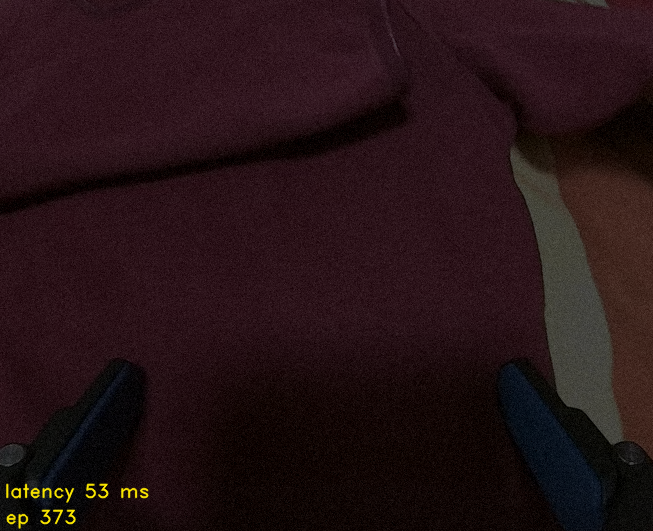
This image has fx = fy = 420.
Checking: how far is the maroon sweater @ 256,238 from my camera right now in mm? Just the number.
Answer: 126
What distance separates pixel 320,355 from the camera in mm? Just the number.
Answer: 108
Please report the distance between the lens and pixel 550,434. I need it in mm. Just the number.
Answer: 77
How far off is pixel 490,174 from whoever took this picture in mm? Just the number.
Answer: 134
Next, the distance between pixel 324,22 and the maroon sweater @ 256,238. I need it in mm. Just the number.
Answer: 111
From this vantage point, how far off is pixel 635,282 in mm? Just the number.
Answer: 134
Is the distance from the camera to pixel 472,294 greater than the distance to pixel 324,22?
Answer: No
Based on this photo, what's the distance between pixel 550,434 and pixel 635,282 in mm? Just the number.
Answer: 97
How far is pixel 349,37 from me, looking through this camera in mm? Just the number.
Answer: 158
